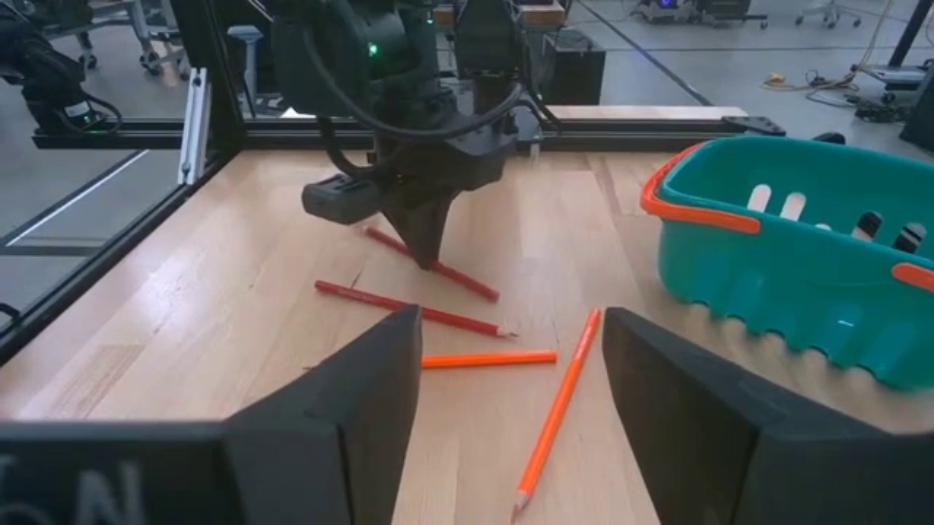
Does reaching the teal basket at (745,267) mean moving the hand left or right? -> right
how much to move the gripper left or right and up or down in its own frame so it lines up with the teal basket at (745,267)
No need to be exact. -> right 17 cm, then down 6 cm
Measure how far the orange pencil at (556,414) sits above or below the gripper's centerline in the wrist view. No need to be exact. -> down 13 cm
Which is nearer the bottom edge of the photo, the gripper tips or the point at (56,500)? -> the point at (56,500)
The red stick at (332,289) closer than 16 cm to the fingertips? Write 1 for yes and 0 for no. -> 0
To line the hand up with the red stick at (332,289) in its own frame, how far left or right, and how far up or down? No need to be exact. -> left 12 cm, then down 11 cm
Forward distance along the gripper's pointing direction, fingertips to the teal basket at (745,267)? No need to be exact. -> approximately 20 cm
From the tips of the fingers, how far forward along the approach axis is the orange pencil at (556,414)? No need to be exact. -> approximately 14 cm
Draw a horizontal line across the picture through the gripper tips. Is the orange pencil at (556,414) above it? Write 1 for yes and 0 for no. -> 0
